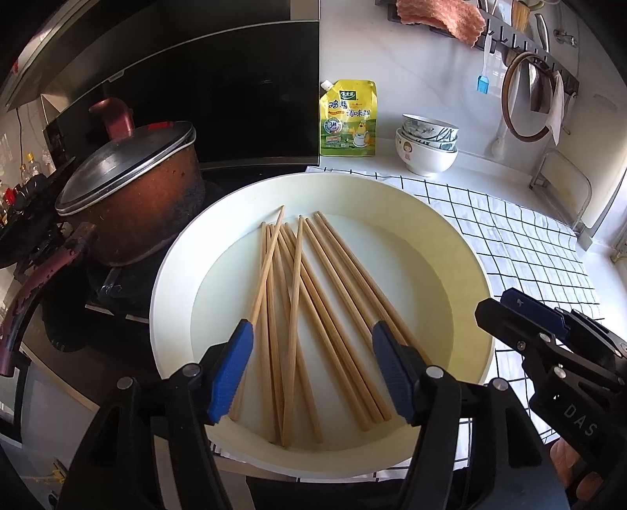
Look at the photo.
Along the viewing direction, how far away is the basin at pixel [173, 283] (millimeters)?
188 millimeters

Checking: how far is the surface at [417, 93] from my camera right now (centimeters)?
39.1 centimeters

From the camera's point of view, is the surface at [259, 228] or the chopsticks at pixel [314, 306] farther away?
The surface at [259, 228]

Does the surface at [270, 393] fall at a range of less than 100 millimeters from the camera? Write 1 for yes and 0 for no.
0

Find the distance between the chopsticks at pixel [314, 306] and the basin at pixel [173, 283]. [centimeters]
13.1 centimeters

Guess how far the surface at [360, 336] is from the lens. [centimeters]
20.2 centimeters

